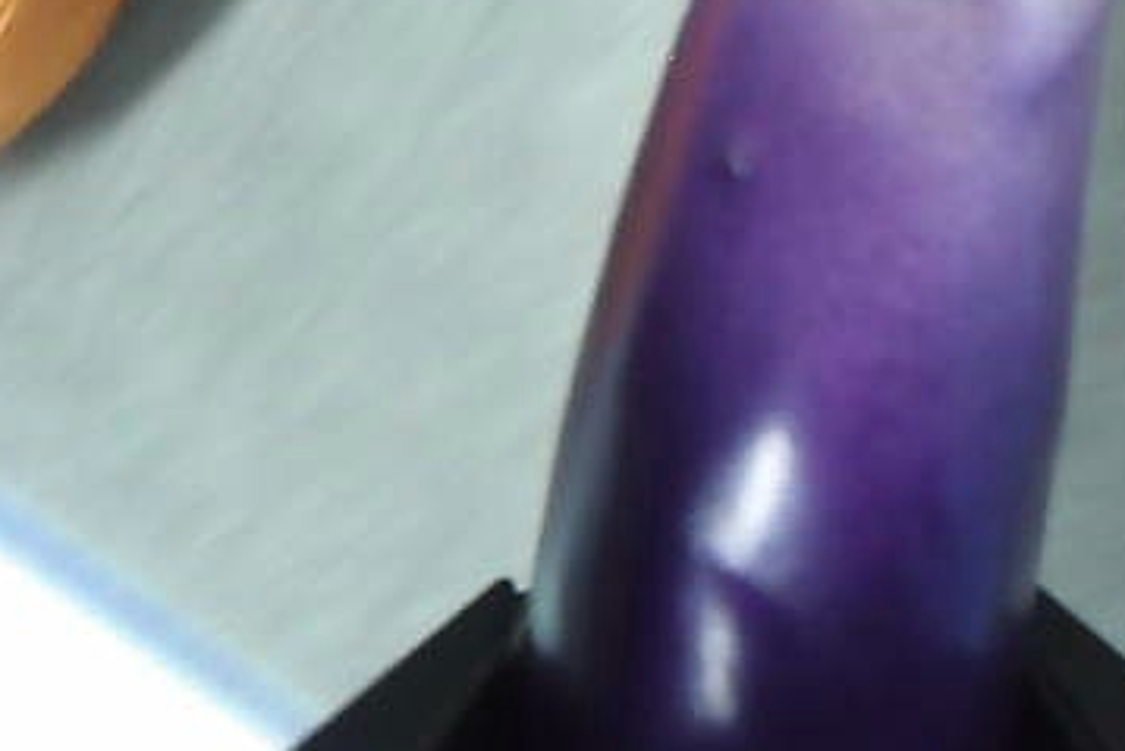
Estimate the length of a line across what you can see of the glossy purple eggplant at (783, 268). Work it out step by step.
True span ≈ 3.1 cm
Edges: (610, 245), (1074, 309)
Apparent span = sqrt((1074 - 610)^2 + (309 - 245)^2) = 468 px
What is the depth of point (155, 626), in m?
0.251
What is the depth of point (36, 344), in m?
0.247
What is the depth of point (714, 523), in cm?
8.2
